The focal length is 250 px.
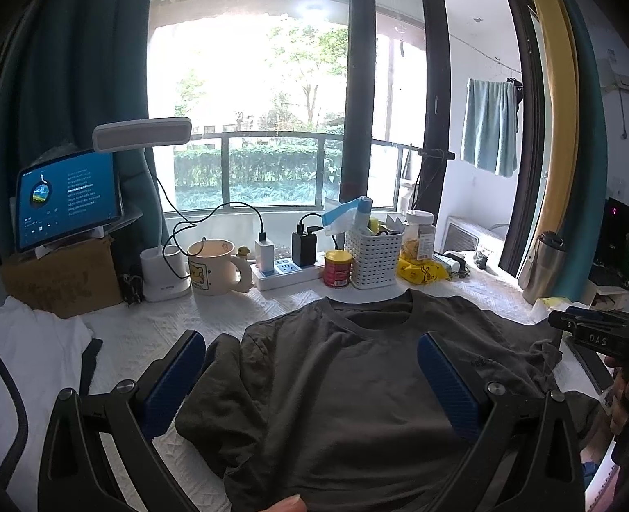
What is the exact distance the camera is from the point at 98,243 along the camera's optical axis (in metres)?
0.311

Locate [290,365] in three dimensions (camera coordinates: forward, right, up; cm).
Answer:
(29.8, -3.1, -13.9)

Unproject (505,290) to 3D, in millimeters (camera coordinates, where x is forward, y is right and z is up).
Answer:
(487, 474, -83)

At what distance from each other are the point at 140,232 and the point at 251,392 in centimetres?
39.1

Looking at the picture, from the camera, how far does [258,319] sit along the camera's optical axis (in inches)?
15.59

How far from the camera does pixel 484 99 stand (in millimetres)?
1226

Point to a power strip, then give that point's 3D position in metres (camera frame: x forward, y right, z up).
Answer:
(285, 271), at (0.506, -0.058, -0.032)

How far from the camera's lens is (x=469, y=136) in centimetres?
144.5

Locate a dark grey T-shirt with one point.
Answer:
[339, 392]

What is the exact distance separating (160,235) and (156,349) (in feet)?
0.779

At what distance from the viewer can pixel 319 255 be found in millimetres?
584

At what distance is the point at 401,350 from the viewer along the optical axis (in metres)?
0.332

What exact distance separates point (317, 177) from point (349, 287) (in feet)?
5.354

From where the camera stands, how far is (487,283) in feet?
1.709

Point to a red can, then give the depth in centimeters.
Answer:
(337, 268), 49.1 centimeters

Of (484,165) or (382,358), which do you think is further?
(484,165)

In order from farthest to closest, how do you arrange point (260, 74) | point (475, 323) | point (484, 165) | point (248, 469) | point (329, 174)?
point (329, 174) → point (484, 165) → point (260, 74) → point (475, 323) → point (248, 469)

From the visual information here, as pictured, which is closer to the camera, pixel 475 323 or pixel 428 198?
pixel 475 323

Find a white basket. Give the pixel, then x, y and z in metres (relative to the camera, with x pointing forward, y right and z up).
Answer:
(373, 257), at (0.479, 0.115, -0.003)

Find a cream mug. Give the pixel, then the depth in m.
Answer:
(214, 267), 0.432 m

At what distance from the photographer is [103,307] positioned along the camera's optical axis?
344 mm

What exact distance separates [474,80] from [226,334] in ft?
7.046
